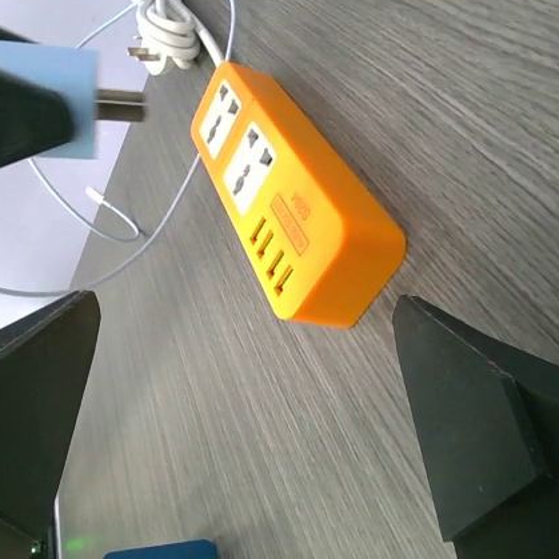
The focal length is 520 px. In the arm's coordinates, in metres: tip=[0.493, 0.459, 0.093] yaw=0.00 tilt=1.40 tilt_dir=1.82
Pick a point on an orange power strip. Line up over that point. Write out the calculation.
Orange power strip: at (324, 246)
Spot straight below the gripper: (406, 331)
Offset right in the image: about -0.006 m
Offset up in the image: about 0.027 m
Image right, in the arm's axes = (cos(yaw), sin(yaw)) = (cos(0.00), sin(0.00)) = (1.000, 0.000)
Image up, in the arm's axes = (-sin(yaw), cos(yaw)) = (0.000, 1.000)
Move = offset right * image right + offset up * image up = -0.006 * (1.000, 0.000) + 0.027 * (0.000, 1.000) = (-0.006, 0.027) m
New position = tip + move = (0.493, 0.459) + (-0.006, 0.027) = (0.487, 0.486) m
Distance to move = sqrt((-0.006)^2 + 0.027^2) = 0.028 m
Already lined up (within 0.02 m)? 0.028 >= 0.02, so no
